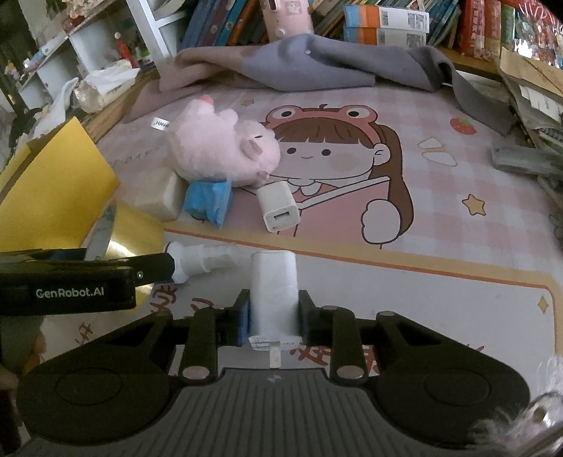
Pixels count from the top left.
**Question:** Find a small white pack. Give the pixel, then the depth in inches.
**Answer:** (273,288), 4.9 inches

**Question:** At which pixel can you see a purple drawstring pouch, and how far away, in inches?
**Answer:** There isn't a purple drawstring pouch in this view.

